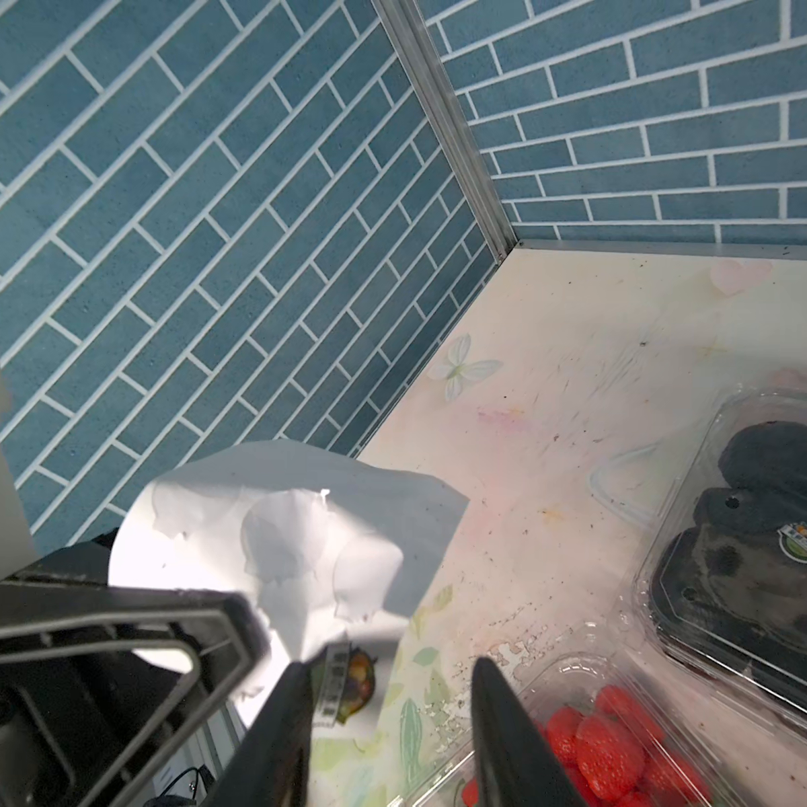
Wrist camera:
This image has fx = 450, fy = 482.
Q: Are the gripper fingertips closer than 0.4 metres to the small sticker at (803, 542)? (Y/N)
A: Y
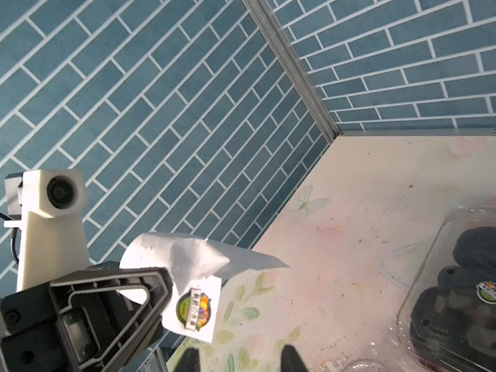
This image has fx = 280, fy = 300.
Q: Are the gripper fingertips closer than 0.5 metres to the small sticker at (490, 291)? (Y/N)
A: Y
